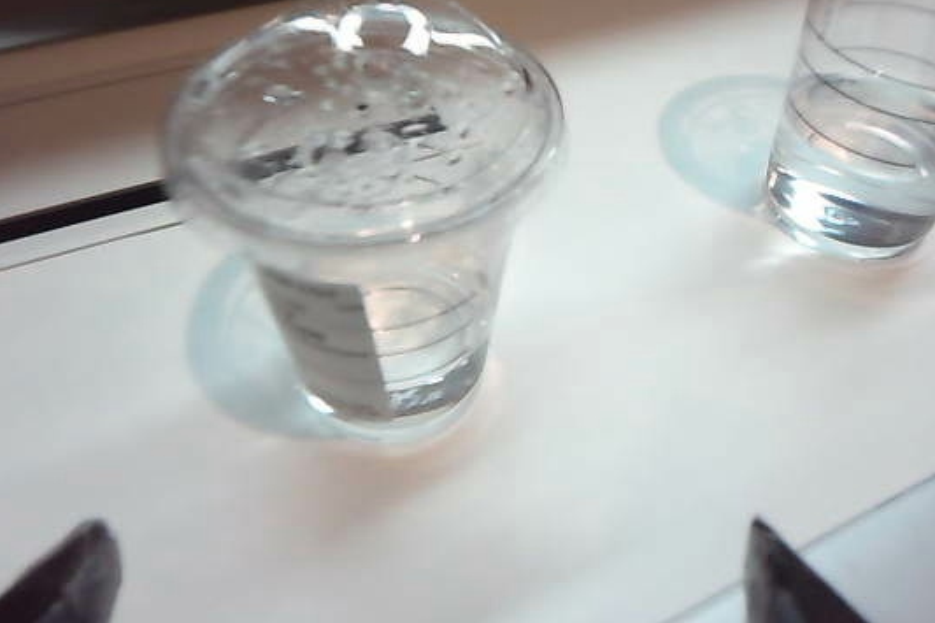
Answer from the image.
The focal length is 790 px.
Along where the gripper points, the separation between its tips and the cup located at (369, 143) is 10.5 cm.
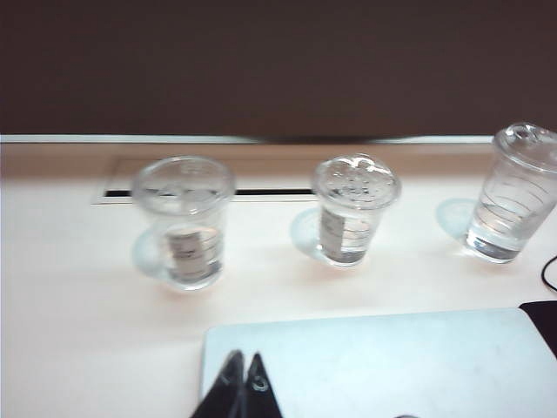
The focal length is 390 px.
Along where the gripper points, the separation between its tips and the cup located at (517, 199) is 31.5 cm.
